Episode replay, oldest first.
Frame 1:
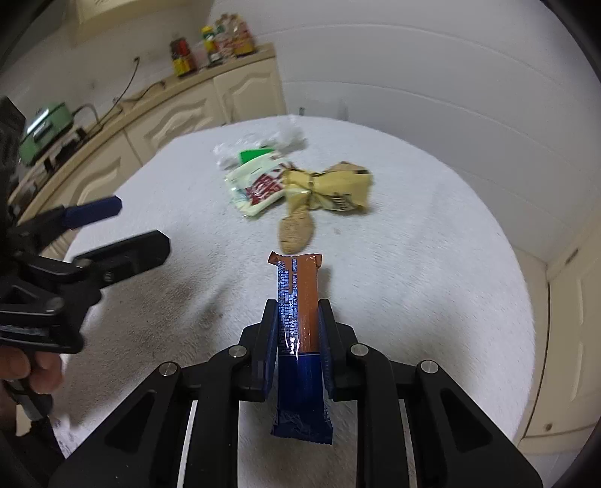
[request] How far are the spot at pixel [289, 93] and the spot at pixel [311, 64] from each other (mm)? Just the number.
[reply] 227
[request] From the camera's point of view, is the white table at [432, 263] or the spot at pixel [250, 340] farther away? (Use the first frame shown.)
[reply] white table at [432, 263]
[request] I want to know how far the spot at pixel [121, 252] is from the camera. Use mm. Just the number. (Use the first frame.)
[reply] 87
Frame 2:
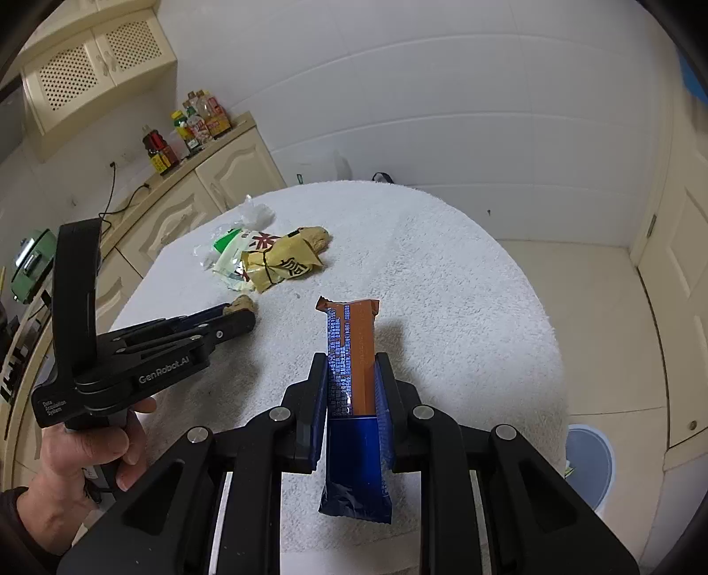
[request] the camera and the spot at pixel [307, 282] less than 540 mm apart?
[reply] yes
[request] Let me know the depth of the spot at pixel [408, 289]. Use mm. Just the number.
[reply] 181
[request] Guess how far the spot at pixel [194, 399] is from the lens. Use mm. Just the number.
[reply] 177
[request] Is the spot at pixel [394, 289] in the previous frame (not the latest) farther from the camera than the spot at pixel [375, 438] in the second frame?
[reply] yes
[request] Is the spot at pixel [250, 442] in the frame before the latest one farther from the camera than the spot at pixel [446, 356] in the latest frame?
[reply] no
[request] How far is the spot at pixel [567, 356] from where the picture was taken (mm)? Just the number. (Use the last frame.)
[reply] 665
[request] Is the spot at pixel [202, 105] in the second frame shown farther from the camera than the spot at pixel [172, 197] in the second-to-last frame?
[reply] yes
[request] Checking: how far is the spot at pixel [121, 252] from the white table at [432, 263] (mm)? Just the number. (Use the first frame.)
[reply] 186
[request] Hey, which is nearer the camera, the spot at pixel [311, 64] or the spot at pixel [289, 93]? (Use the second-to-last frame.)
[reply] spot at pixel [311, 64]
